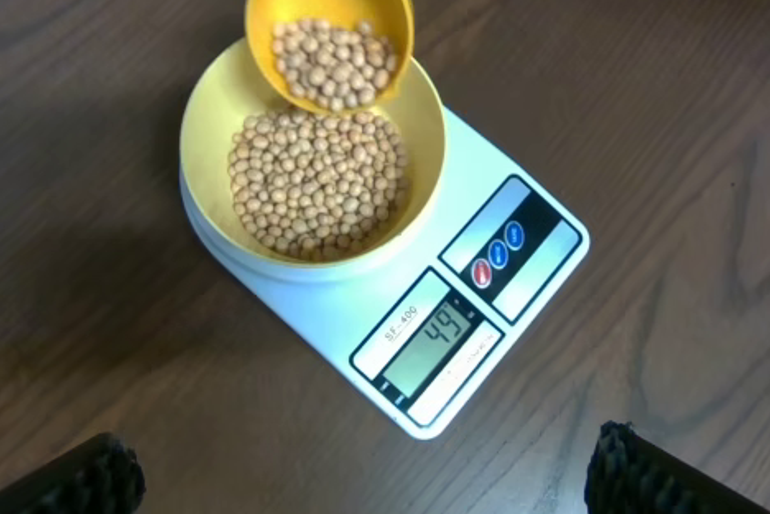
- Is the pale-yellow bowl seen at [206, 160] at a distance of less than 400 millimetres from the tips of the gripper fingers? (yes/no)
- yes
